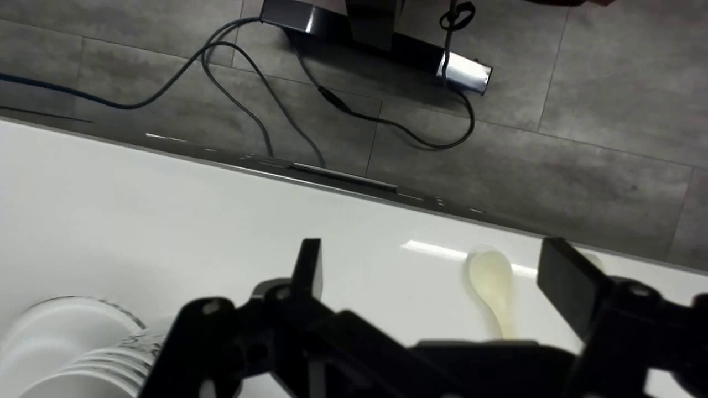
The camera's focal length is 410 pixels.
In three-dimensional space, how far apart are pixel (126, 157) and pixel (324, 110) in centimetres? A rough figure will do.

85

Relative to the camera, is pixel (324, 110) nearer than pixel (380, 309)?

no

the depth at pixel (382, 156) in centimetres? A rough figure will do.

117

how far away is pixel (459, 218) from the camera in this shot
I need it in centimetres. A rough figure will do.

35

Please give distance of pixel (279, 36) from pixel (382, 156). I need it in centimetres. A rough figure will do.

45

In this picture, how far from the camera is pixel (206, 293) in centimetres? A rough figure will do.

37

